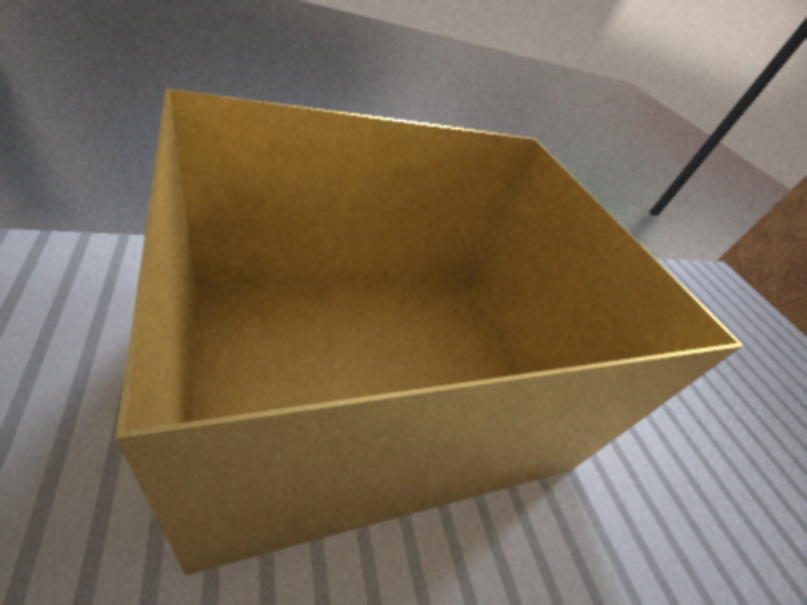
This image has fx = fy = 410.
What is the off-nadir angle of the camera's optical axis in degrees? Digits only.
46

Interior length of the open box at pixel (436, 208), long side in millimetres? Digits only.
313

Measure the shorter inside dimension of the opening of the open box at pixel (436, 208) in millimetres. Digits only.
251

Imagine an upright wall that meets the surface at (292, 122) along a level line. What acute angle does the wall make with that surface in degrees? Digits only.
0

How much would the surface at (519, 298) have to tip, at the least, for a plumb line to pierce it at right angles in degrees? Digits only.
90

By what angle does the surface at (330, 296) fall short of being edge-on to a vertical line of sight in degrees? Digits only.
90

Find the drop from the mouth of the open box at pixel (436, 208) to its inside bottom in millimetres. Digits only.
189

